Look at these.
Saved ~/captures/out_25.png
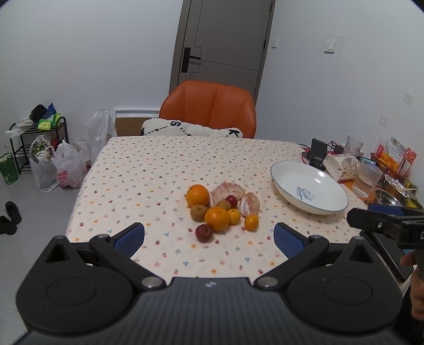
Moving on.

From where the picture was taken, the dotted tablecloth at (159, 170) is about 44 cm away.
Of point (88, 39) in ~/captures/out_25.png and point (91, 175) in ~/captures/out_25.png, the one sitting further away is point (88, 39) in ~/captures/out_25.png.
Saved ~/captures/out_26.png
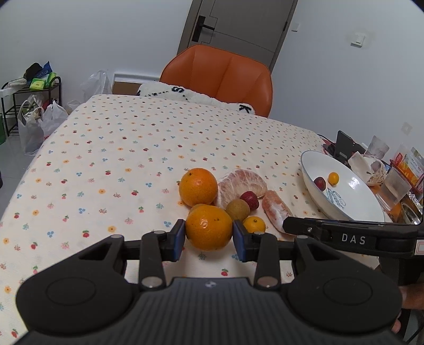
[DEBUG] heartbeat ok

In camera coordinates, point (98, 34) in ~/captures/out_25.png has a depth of 116 cm.
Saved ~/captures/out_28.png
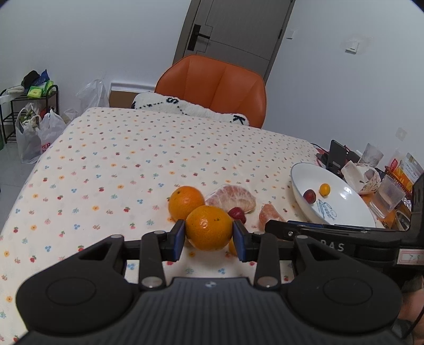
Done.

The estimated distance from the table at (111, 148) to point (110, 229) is 16 cm.
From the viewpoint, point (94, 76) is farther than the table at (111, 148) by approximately 100 cm.
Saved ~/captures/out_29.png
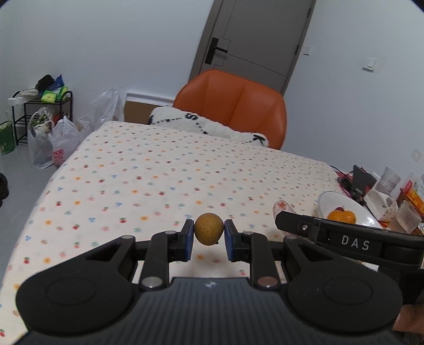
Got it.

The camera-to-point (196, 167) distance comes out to 35 cm.
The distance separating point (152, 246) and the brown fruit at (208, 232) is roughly 6 cm.
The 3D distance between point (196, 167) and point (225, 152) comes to 11 cm.
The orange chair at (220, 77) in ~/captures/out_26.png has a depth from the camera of 79 cm.
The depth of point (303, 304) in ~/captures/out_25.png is 5 cm.
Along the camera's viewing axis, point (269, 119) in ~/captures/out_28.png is 166 cm out.
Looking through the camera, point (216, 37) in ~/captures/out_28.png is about 136 cm away.
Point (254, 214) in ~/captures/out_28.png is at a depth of 27 cm.
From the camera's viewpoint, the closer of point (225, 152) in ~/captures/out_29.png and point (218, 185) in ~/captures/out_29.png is point (218, 185) in ~/captures/out_29.png.
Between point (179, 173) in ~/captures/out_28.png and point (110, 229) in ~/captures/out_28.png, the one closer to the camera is point (110, 229) in ~/captures/out_28.png.
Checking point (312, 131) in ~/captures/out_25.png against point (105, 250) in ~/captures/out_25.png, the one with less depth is point (105, 250) in ~/captures/out_25.png.
